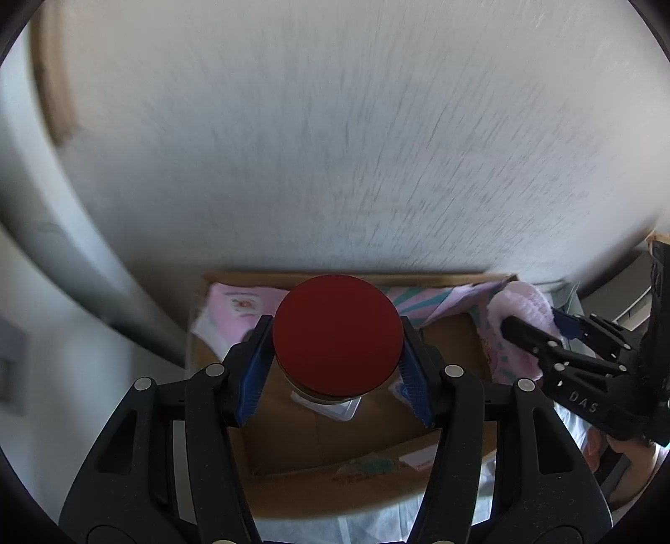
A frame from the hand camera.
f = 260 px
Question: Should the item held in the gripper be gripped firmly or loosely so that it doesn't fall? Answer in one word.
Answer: firmly

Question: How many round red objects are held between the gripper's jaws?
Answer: one

Question: What does the red lid located at column 337, row 333 measure across?
Answer: About 0.052 metres, judging by the image.

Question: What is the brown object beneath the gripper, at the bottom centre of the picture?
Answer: an open cardboard box

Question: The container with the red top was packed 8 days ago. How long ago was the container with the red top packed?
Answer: 8 days ago

